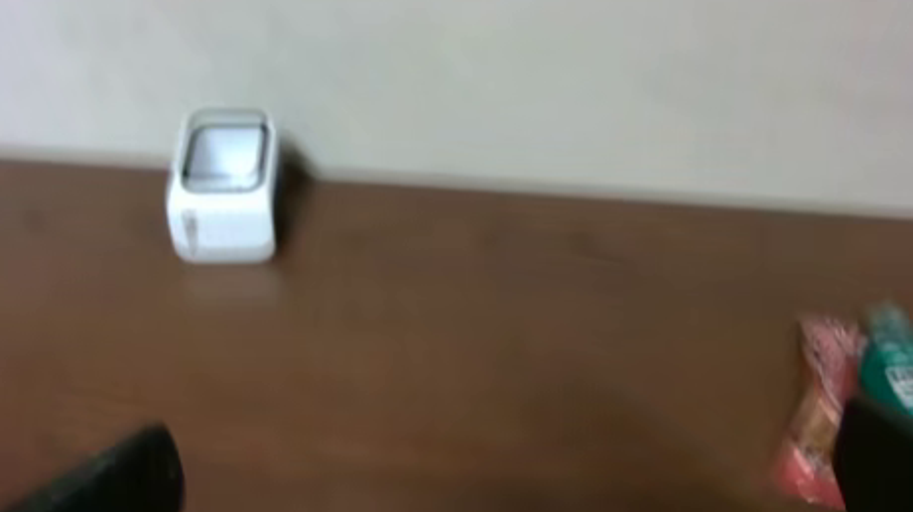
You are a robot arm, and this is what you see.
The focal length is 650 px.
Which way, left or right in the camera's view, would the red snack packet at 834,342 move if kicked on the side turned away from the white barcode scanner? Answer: Left.
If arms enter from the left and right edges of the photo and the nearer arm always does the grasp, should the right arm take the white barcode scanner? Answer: No.
